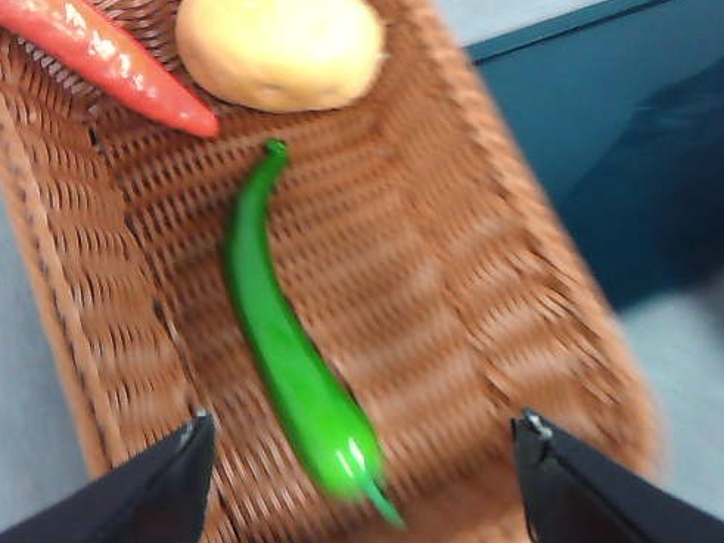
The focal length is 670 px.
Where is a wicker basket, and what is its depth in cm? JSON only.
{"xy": [503, 328], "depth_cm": 29.3}
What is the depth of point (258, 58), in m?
0.29
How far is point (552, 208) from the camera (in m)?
0.34
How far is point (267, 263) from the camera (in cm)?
28.6
